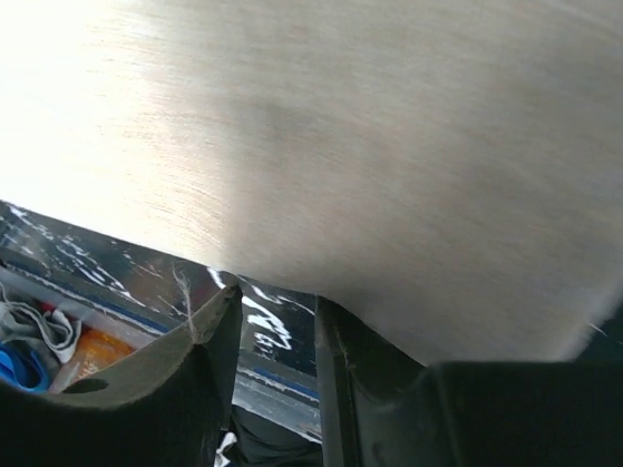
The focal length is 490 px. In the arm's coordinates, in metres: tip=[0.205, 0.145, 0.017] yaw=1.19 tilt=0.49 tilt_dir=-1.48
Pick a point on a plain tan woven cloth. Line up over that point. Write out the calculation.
Plain tan woven cloth: at (426, 142)
Going straight down, the gripper lands at: (283, 279)
Gap right in the picture ≈ 0.027 m
Gap up in the picture ≈ 0.081 m
Picture right, in the arm's axes = (cos(yaw), sin(yaw)) = (cos(1.19), sin(1.19)) = (0.372, 0.928)
Picture up, in the arm's axes = (-sin(yaw), cos(yaw)) = (-0.928, 0.372)
Move = gap right × picture right + gap up × picture up = 0.027 × (0.372, 0.928) + 0.081 × (-0.928, 0.372) = (-0.065, 0.055) m
Target = tip + move = (0.205, 0.145) + (-0.065, 0.055) = (0.140, 0.200) m
Length of the move = √((-0.065)² + 0.055²) = 0.085 m
Already lined up (within 0.02 m)? 0.085 ≥ 0.02, so no
